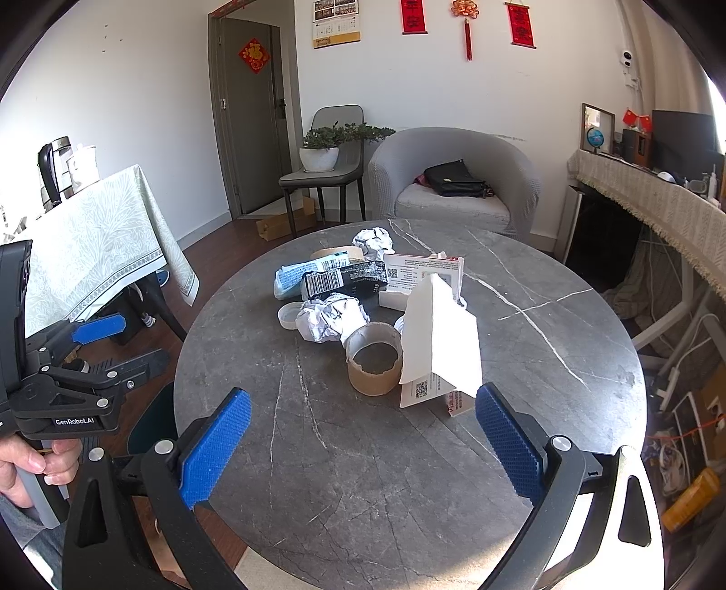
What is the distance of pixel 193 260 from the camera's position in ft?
5.42

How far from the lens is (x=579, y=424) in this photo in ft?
0.47

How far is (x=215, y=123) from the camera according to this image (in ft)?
5.67

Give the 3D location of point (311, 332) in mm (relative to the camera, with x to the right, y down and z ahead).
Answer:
(-38, 20, 206)

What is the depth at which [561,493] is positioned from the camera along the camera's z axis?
0.04m

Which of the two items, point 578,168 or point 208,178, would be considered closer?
point 578,168

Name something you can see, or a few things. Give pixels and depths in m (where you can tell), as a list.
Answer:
- round grey table (363, 454): 0.153 m
- cardboard tape roll (375, 366)
- black wrapper (345, 279): 0.228 m
- white opened box (443, 345): 0.149 m

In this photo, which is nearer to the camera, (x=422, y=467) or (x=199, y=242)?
(x=422, y=467)

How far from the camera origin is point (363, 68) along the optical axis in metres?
1.22

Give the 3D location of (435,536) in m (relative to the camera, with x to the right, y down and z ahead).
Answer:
(0.039, 0.122, 0.107)

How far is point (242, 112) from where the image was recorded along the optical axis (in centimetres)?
187.3

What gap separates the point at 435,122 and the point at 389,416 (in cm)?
165.1

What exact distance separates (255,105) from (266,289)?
8.672 ft

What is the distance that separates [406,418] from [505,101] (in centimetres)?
169.3

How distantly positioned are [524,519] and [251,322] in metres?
0.28

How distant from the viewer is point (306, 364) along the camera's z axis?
0.704 feet

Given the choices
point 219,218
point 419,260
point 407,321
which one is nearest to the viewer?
point 407,321

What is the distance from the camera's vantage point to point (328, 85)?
1344 mm
